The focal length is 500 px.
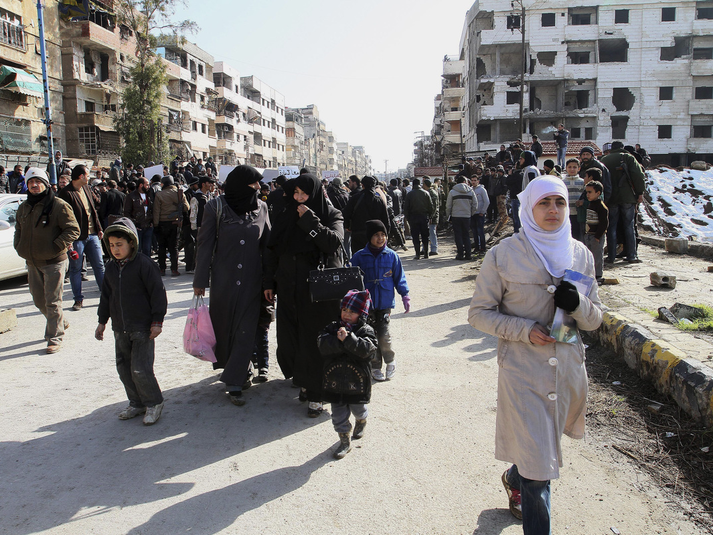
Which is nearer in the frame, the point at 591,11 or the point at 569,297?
the point at 569,297

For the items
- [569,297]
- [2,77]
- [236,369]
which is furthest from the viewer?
[2,77]

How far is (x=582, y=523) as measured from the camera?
2.59 meters

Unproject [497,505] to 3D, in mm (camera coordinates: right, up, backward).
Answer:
(781, -1317, -2750)

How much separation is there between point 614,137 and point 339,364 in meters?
50.2

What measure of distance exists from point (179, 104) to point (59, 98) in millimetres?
15009

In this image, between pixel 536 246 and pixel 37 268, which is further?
pixel 37 268

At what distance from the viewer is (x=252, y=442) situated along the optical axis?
353cm

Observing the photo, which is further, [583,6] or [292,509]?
[583,6]

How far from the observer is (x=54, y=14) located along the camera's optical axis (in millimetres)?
30083

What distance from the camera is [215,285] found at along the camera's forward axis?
422 cm

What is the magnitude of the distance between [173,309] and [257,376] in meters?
3.31

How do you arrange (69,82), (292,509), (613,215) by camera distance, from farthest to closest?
(69,82)
(613,215)
(292,509)

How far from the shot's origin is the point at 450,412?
3.96 metres

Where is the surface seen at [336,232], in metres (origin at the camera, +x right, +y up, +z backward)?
(-0.17, 0.29, -4.13)

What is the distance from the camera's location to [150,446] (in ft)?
11.4

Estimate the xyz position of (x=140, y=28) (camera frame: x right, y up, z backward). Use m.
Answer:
(-13.94, 15.41, -32.09)

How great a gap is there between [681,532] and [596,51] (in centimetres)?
5136

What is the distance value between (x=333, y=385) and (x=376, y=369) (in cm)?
147

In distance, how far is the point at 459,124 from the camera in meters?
63.7

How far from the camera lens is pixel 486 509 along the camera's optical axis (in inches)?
107

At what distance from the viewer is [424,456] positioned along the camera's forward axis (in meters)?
3.29

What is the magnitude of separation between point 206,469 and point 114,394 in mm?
1754
